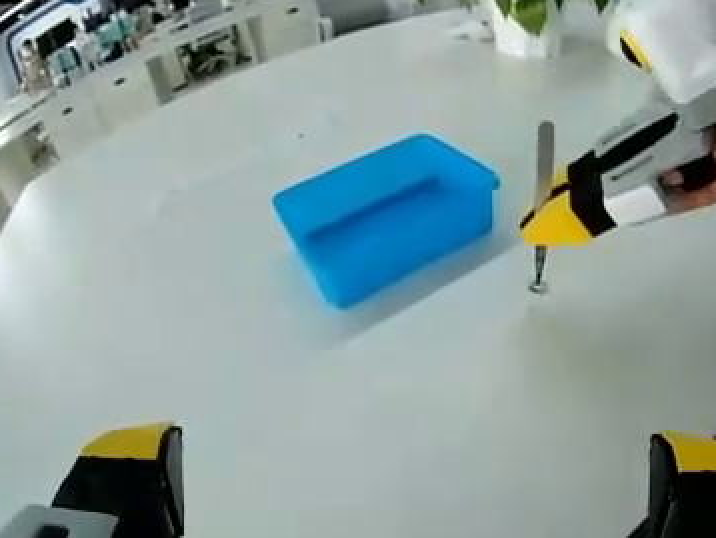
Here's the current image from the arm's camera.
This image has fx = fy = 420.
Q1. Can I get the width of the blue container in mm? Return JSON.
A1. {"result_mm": 181}

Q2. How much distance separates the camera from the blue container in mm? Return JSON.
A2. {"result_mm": 419}

